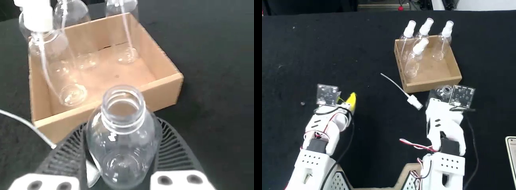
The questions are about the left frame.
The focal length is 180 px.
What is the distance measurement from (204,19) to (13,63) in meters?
0.323

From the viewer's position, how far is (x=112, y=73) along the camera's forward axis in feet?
0.830

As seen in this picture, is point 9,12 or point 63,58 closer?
point 63,58

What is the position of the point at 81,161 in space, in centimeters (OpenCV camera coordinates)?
(-2.2, 3.5, 9.2)

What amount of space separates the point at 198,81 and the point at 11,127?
24.2 centimetres

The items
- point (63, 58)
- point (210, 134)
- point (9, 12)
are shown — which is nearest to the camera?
point (210, 134)

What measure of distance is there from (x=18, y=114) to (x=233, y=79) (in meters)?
0.279

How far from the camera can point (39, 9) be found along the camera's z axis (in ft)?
0.476

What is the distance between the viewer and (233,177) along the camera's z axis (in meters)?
0.171

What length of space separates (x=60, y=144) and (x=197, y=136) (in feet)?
0.493

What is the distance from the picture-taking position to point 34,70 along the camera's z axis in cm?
21.2

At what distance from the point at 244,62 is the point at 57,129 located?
257 mm

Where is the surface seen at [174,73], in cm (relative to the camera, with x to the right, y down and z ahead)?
(5.2, -2.0, 18.9)

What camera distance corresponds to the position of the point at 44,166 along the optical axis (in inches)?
3.36

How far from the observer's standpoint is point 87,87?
242 mm

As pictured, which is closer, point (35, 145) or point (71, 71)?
point (35, 145)

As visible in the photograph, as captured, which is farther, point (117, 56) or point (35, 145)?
point (117, 56)

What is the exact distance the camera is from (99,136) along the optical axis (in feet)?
0.347

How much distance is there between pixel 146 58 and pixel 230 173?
0.164 meters

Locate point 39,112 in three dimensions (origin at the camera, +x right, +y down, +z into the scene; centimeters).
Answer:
(-8.6, 1.9, 18.2)

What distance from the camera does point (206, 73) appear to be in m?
0.246

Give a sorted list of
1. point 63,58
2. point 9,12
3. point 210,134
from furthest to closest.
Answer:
point 9,12 → point 63,58 → point 210,134

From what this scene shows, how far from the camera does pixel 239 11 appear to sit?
1.045ft
